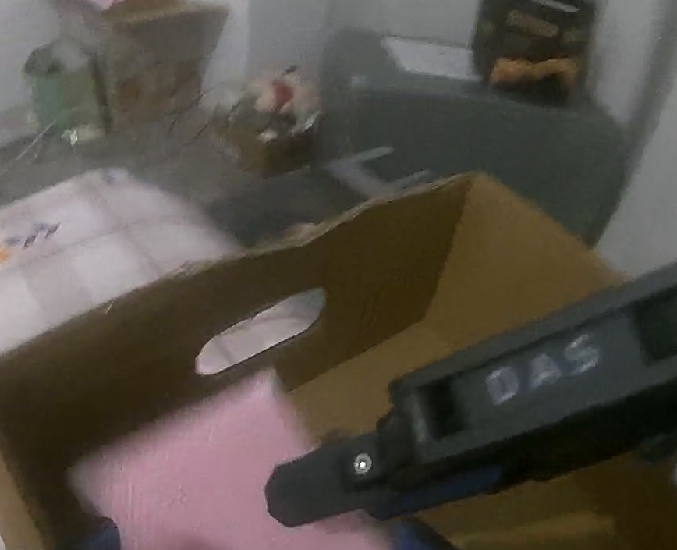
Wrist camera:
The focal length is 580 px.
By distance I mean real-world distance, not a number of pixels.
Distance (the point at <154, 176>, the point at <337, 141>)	522 mm
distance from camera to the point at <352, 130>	944 mm
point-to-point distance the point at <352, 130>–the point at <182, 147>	651 mm
